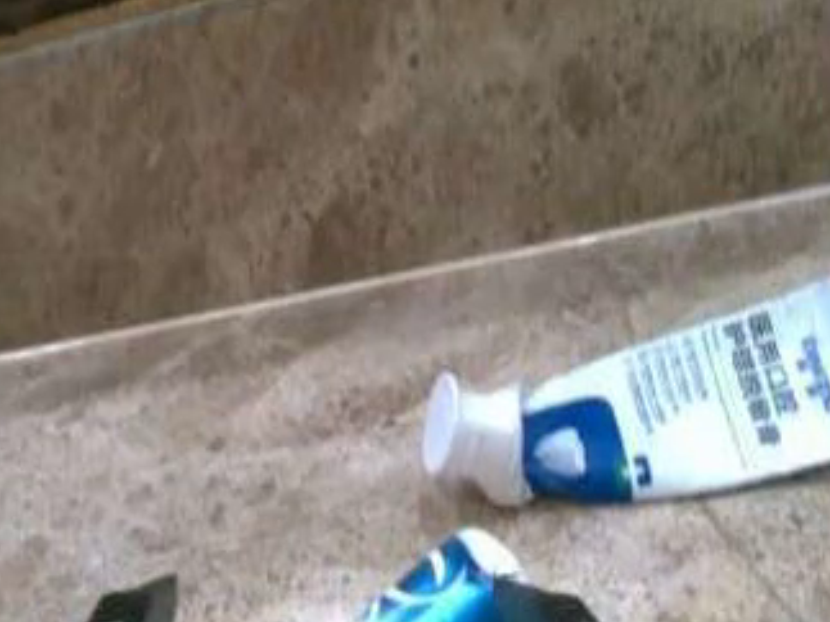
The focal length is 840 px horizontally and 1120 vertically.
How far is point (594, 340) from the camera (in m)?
0.36
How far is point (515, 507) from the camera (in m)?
0.30
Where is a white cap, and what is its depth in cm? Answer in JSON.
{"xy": [474, 427], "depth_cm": 29.0}
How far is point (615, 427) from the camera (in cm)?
29.8
